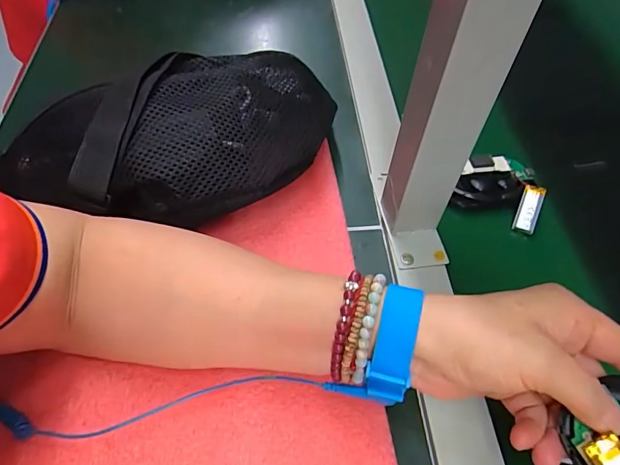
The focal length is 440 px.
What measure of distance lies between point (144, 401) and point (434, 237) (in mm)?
241

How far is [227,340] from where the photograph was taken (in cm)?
24.1

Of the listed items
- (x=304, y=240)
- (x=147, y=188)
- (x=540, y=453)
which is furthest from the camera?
(x=304, y=240)

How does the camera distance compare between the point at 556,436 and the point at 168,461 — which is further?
the point at 168,461

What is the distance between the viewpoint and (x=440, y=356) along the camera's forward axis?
21.2cm

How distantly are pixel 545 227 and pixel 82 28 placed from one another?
59.5 cm

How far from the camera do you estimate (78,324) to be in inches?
9.74

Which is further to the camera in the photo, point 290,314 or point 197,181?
point 197,181

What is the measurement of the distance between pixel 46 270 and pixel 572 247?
1.263 ft

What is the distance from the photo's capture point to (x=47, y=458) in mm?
250

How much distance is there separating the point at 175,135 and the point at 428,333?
0.201 metres

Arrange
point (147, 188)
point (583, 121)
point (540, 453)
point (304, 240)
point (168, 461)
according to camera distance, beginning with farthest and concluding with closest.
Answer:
point (583, 121)
point (304, 240)
point (147, 188)
point (168, 461)
point (540, 453)

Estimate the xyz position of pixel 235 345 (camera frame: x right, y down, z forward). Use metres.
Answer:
(-0.041, 0.063, 0.243)

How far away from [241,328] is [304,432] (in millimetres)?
79

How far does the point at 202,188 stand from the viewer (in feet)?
0.973

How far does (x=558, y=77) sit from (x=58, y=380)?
433mm

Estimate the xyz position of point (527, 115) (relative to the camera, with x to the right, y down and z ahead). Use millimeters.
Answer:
(191, -102, 386)

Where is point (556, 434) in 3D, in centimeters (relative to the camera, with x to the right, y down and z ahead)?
(12.4, 10.2, 22.2)

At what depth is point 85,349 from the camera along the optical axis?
263 mm

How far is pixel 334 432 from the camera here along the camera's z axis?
26.2cm

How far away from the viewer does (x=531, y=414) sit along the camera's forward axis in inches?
9.15

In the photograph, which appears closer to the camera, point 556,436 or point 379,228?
point 556,436

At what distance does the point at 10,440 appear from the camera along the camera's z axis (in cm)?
25.5
